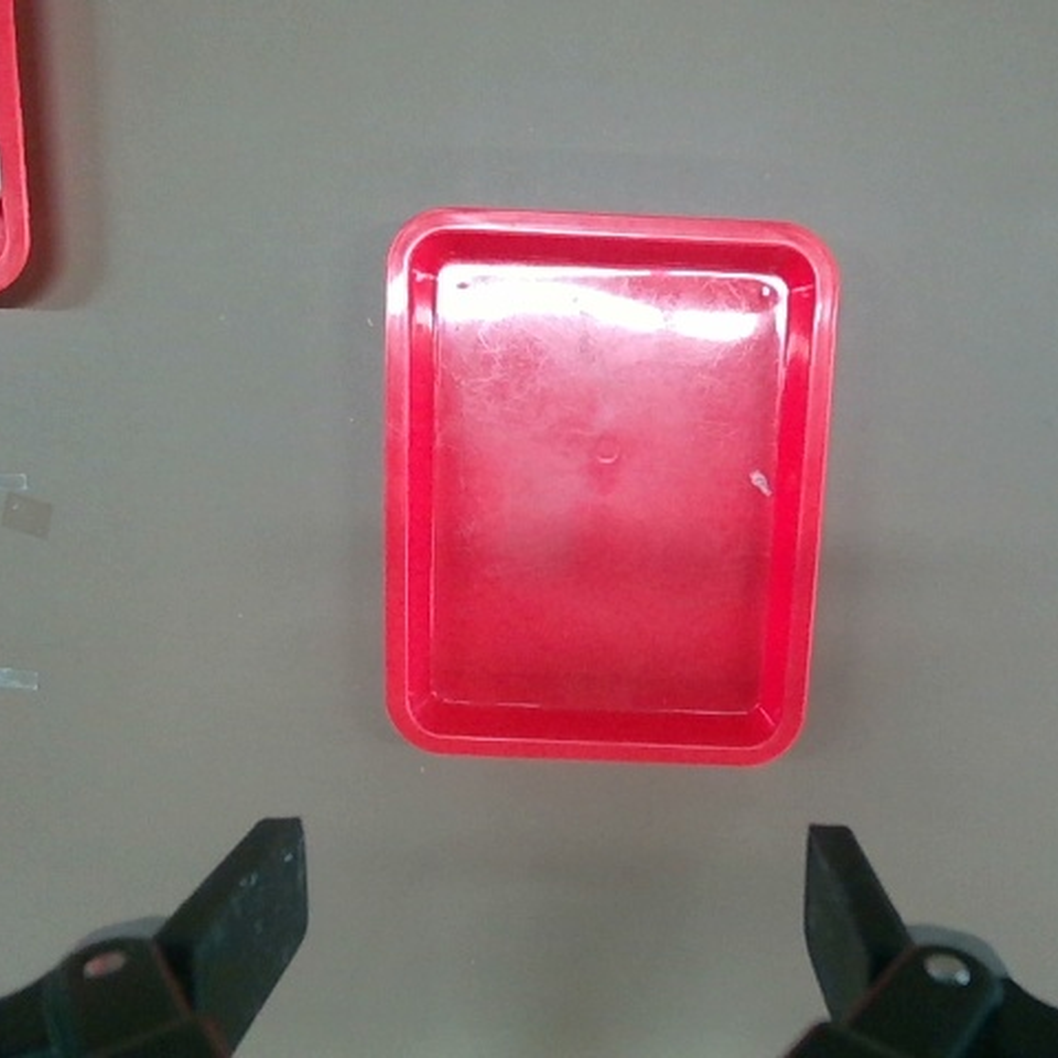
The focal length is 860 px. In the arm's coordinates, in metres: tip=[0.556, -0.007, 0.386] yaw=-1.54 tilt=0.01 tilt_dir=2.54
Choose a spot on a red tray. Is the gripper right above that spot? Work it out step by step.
Red tray: at (607, 384)
Going straight down, the gripper lands at: (603, 548)
Gap right in the picture ≈ 0.004 m
Gap up in the picture ≈ 0.104 m
Picture right, in the arm's axes = (cos(yaw), sin(yaw)) = (cos(-1.54), sin(-1.54)) = (0.031, -1.000)
Picture up, in the arm's axes = (-sin(yaw), cos(yaw)) = (1.000, 0.031)
Move = gap right × picture right + gap up × picture up = 0.004 × (0.031, -1.000) + 0.104 × (1.000, 0.031) = (0.104, -0.001) m
Target = tip + move = (0.556, -0.007) + (0.104, -0.001) = (0.660, -0.008) m
Length of the move = √(0.104² + (-0.001)²) = 0.104 m
Lined up (within 0.02 m)? 0.104 ≥ 0.02, so no
